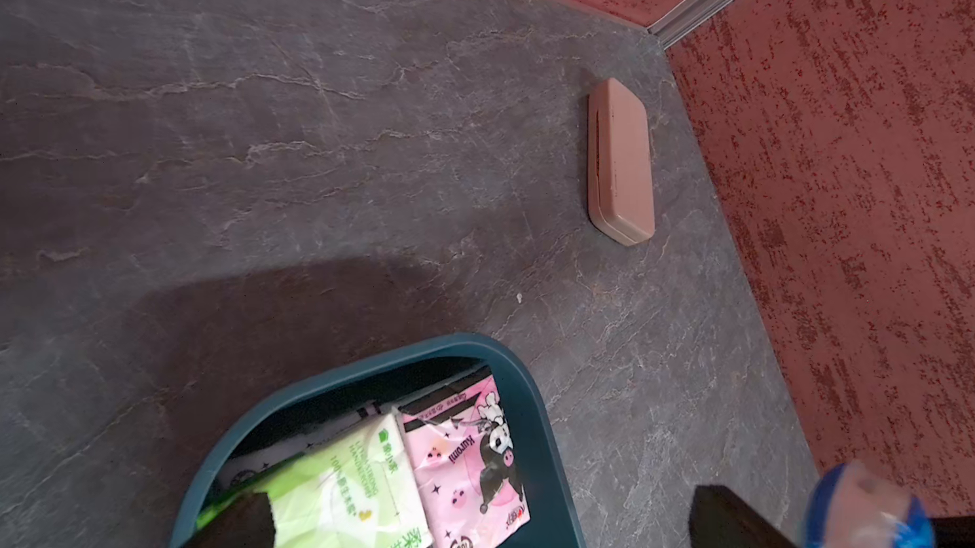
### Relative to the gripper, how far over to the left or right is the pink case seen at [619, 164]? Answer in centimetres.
right by 13.2 centimetres

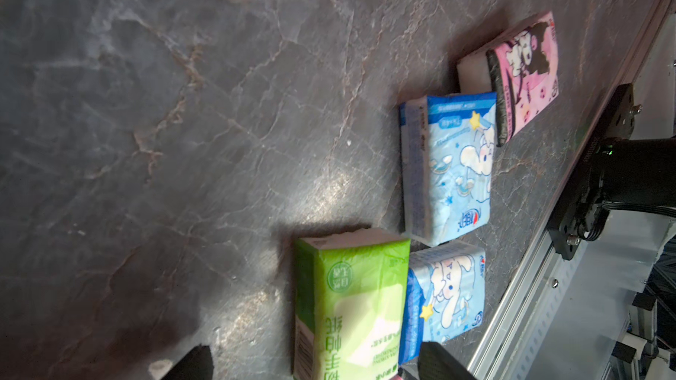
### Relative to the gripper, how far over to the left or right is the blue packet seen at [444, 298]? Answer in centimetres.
right by 7.4 centimetres

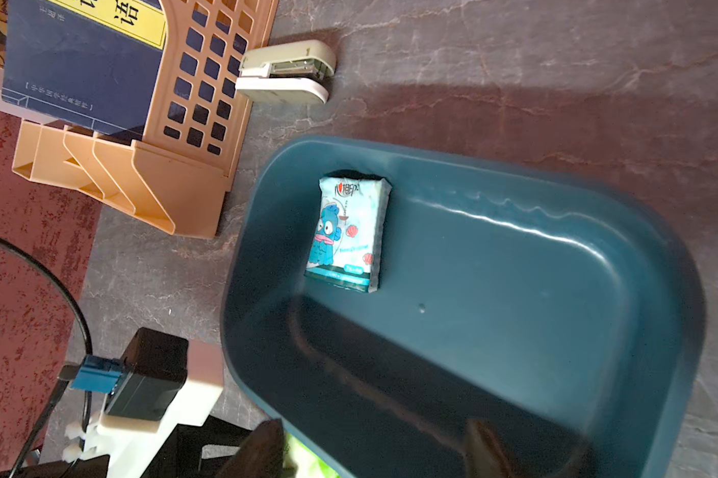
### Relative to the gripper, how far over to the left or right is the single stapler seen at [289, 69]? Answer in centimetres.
left by 7.3 centimetres

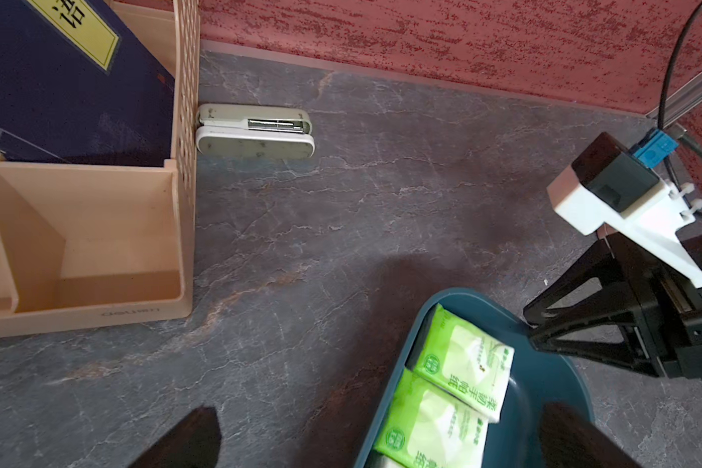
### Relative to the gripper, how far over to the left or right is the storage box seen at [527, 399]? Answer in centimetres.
right by 13.4 centimetres

